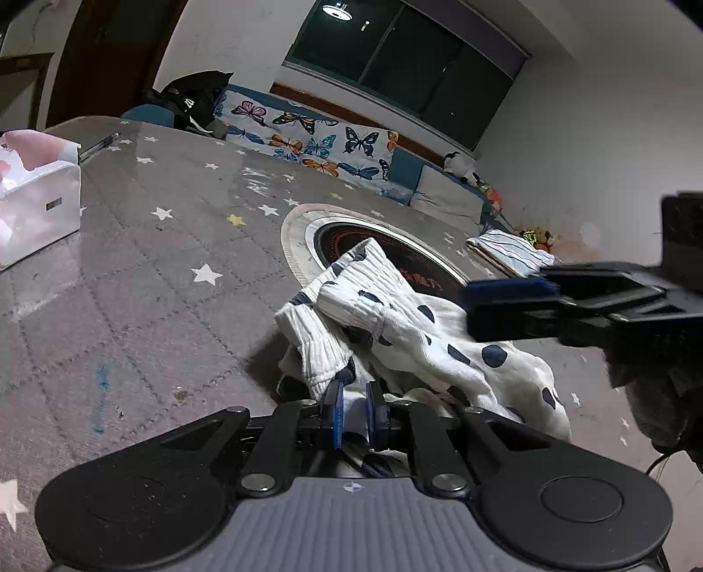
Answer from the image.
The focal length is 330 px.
### Estimate the depth separation of the point at [385, 140] relative to the point at [185, 154]. In m, please. Reply in plain English.
About 1.446 metres.

### Which of these two is further from the camera: the point at [577, 278], the point at [412, 51]? Reply in plain English.
The point at [412, 51] is more distant.

### Give the pixel coordinates of the folded striped cloth.
[510, 253]

### Point to a grey star-patterned tabletop.
[154, 264]

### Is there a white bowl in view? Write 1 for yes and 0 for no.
0

